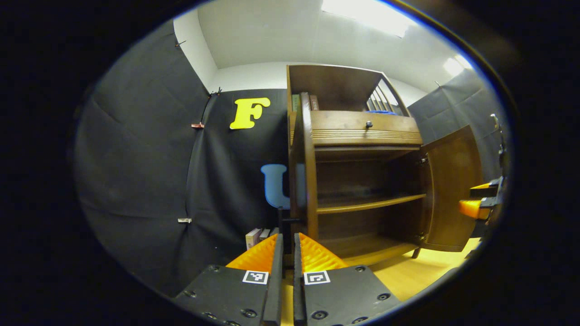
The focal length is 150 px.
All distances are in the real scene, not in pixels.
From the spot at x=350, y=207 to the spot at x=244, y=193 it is 64.9 cm.
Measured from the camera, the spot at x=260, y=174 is 89.6 cm away.
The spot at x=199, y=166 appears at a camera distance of 84.2 cm.
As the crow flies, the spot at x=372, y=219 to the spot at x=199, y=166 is 114.7 cm.
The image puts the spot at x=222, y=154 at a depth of 90.1 cm.
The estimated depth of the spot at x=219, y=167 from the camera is 87.5 cm.
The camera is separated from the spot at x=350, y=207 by 41.4 cm.
